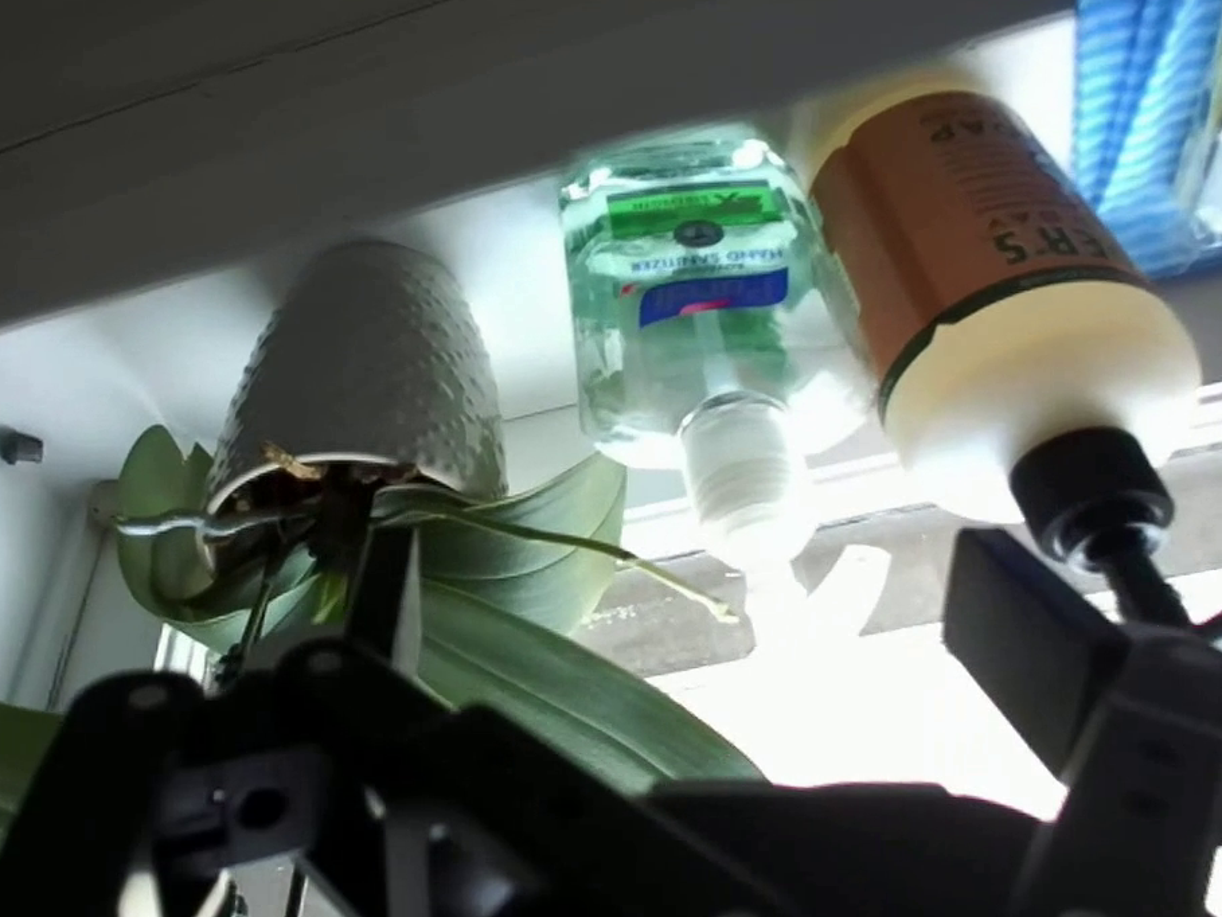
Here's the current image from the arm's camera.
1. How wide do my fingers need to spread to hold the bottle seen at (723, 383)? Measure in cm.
Roughly 6.5 centimetres.
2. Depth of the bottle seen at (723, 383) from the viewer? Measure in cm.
Roughly 23.1 centimetres.
